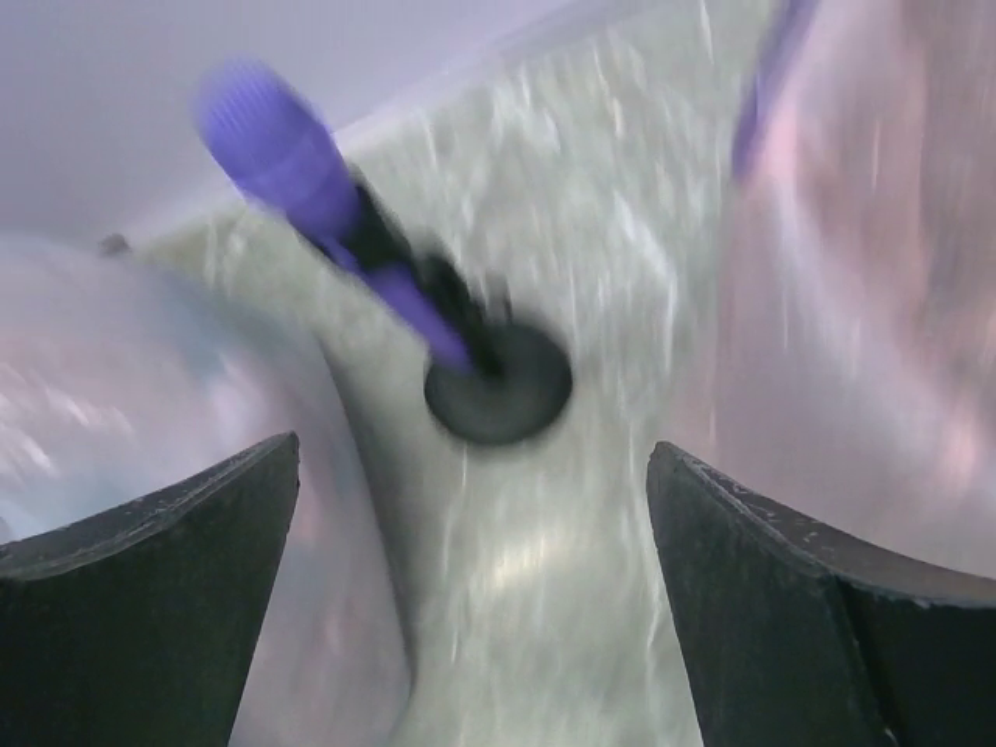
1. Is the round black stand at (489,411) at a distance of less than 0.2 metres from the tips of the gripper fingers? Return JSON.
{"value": false}
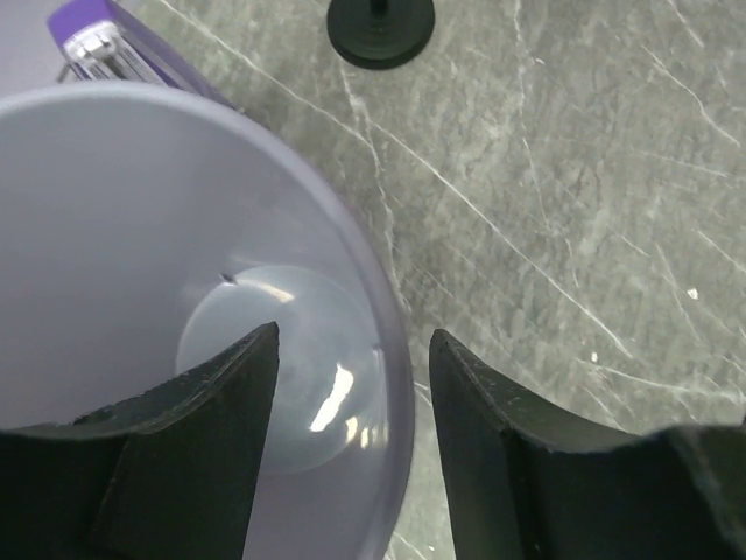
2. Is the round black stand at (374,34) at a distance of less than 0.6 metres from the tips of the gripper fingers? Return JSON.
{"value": true}
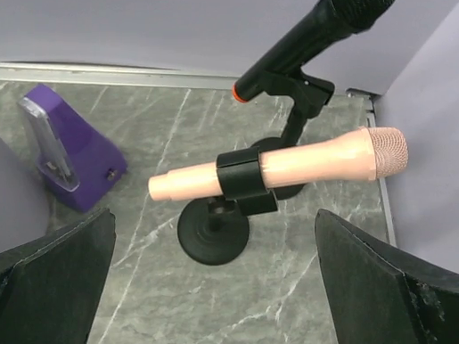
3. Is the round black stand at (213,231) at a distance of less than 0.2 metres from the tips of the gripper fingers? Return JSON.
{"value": false}
